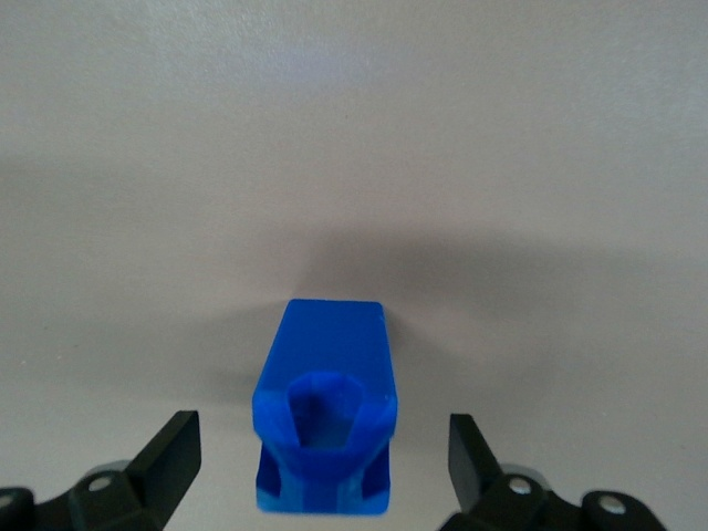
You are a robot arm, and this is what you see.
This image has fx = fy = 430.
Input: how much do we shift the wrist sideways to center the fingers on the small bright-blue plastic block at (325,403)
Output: Left: 1 millimeter
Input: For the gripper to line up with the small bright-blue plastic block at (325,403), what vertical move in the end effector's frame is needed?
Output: Up: 10 millimeters
